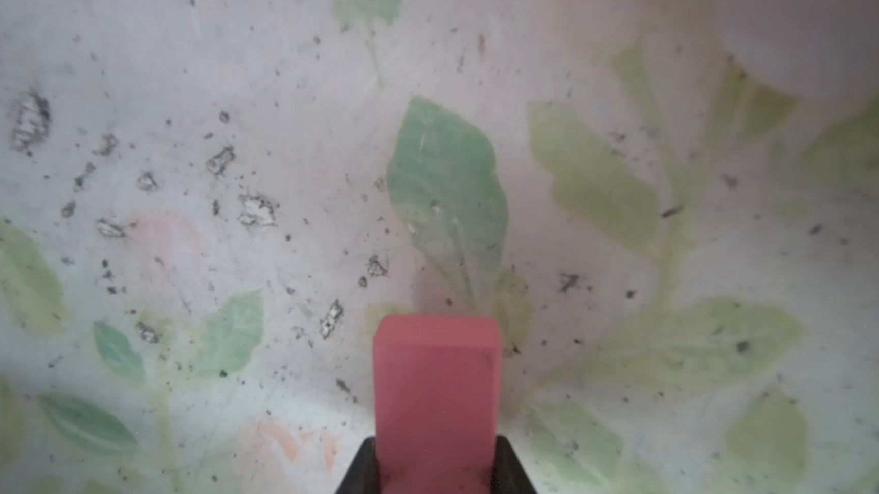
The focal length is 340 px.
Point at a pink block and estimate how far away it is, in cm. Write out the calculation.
Pixel: (435, 355)
Endpoints: (376, 431), (495, 431)
Span in pixels = 495 − 376 = 119 px
True span ≈ 2.7 cm
Distance = focal length × true span / span in pixels = 340 × 2.7 / 119 = 7.7 cm
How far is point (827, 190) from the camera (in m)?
0.087
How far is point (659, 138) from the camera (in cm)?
8.7
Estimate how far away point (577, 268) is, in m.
0.096
